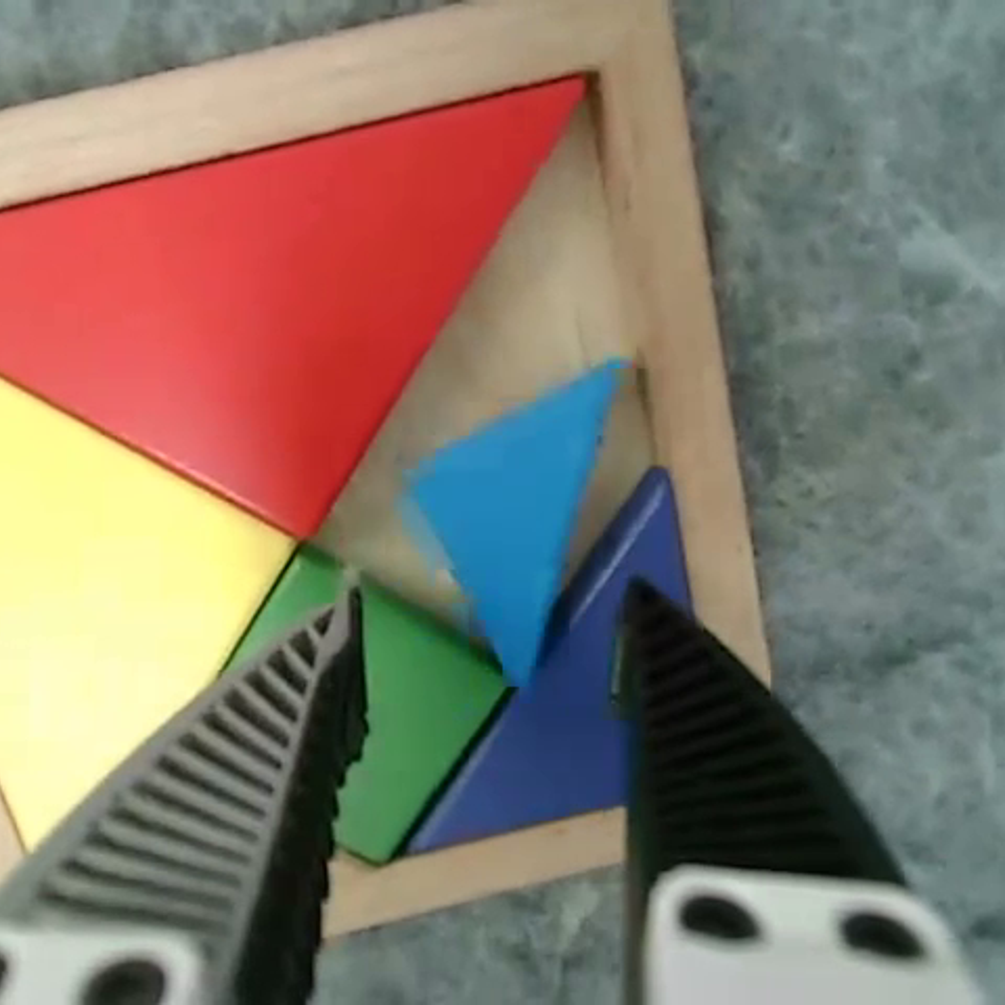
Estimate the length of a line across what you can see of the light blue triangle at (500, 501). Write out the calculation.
Real span: about 2.4 cm
Edges: (409, 473), (577, 525)
Span in pixels = sqrt((577 - 409)^2 + (525 - 473)^2) = 176 px
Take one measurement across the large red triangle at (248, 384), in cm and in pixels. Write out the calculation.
Real span: about 4.6 cm
Edges: (197, 167), (282, 528)
Span in pixels = sqrt((282 - 197)^2 + (528 - 167)^2) = 371 px
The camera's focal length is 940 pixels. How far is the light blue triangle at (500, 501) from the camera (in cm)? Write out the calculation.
Distance from the camera = focal length * real span / span in pixels = 940 * 2.4 / 176 = 12.8 cm
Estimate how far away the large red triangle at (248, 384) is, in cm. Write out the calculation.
Distance from the camera = focal length * real span / span in pixels = 940 * 4.6 / 371 = 11.7 cm
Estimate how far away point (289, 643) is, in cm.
11.2
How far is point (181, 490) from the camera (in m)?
0.125
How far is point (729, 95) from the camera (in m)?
0.128
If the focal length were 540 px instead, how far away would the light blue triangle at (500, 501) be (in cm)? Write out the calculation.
Distance from the camera = focal length * real span / span in pixels = 540 * 2.4 / 176 = 7.4 cm
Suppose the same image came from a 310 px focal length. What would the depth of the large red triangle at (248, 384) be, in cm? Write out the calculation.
Distance from the camera = focal length * real span / span in pixels = 310 * 4.6 / 371 = 3.8 cm
